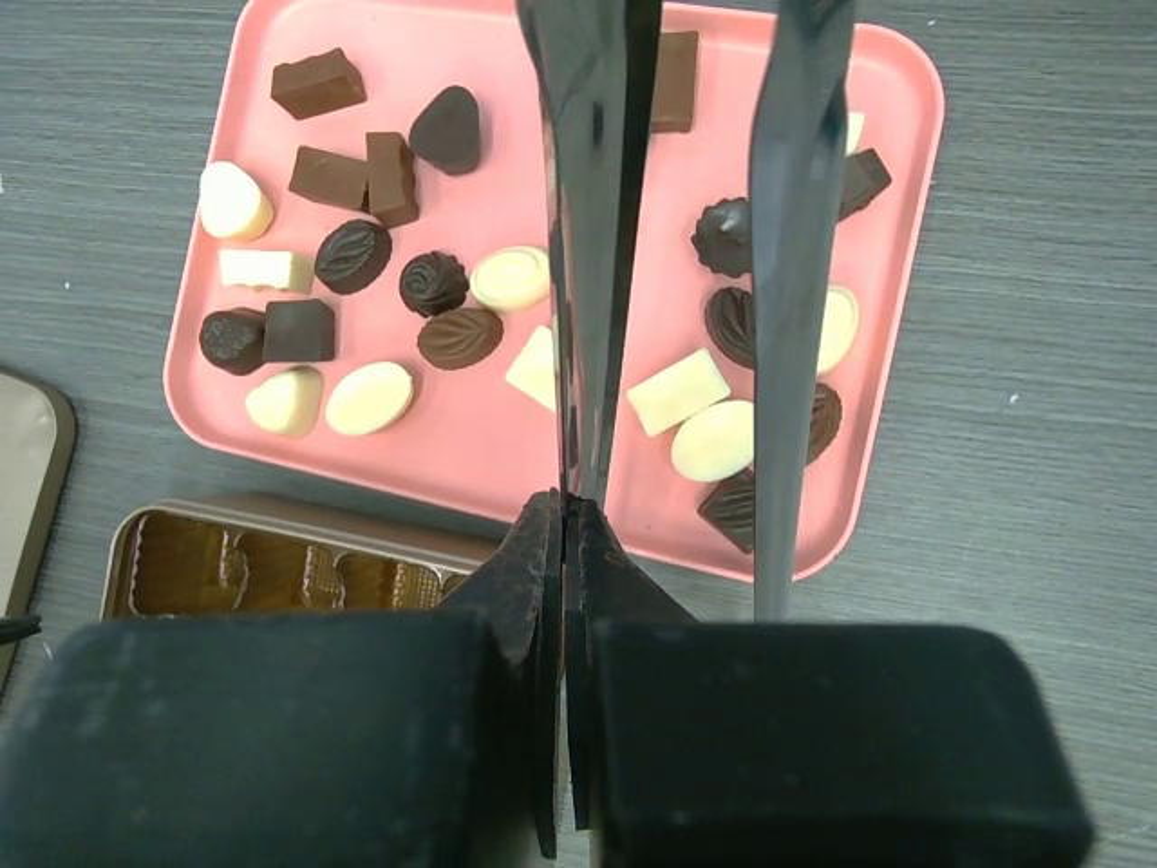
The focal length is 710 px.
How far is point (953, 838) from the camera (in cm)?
2.9
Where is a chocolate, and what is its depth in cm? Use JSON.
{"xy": [355, 252], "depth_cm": 30.3}
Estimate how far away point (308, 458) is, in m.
0.313
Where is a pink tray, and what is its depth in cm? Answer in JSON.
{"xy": [472, 451], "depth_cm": 30.3}
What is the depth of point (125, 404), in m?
0.339
